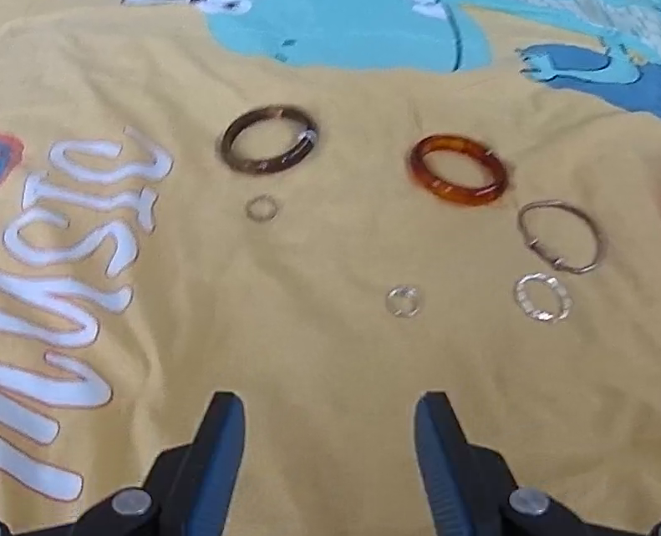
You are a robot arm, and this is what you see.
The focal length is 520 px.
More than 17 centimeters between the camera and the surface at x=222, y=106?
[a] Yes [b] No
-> [a]
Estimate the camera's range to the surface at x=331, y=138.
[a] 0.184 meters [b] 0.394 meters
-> [b]
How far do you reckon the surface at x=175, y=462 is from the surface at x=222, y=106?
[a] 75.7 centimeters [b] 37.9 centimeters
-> [b]
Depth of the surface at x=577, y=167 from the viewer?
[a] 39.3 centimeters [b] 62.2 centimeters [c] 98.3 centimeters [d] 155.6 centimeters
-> [a]
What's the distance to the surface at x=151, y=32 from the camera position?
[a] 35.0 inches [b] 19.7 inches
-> [b]
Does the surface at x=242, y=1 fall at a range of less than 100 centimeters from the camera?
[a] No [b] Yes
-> [b]
